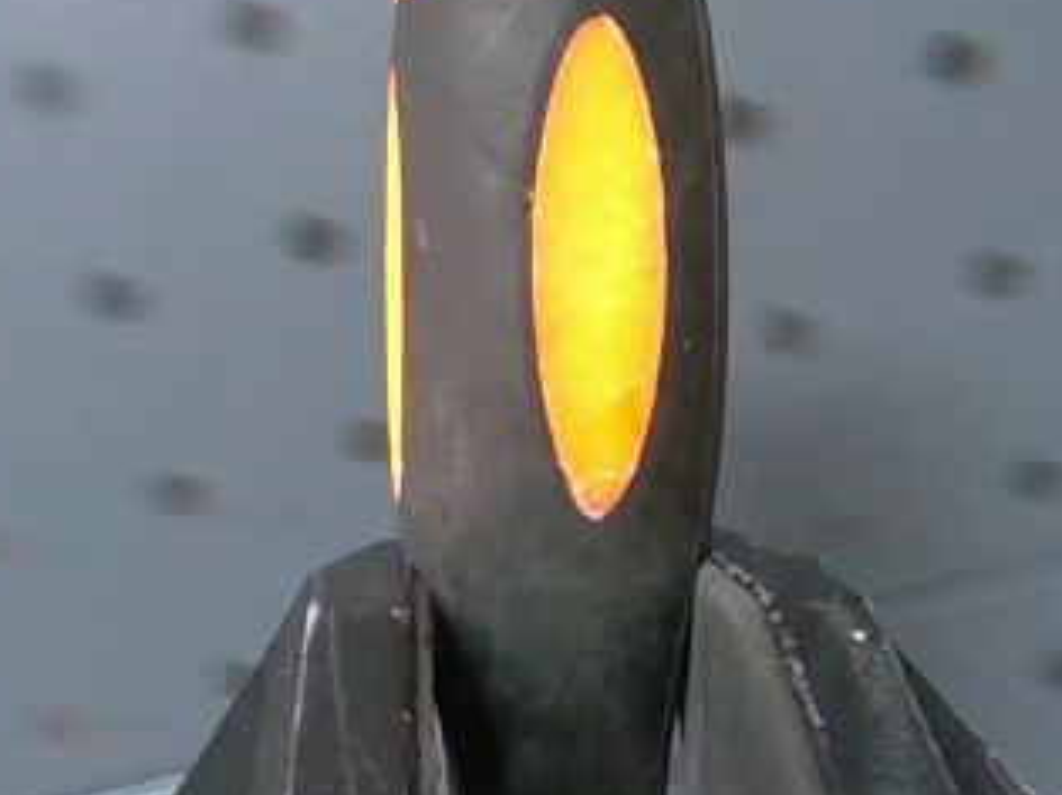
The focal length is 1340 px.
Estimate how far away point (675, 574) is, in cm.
9.1
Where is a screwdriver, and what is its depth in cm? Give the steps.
Position in the image: (557, 166)
Opposite edges: (402, 537), (706, 537)
Size in pixels = 706 - 402 = 304 px
Actual size ≈ 2.1 cm
Depth = focal length * actual size / size in pixels = 1340 * 2.1 / 304 = 9.3 cm
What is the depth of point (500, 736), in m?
0.091
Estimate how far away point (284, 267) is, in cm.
14.7
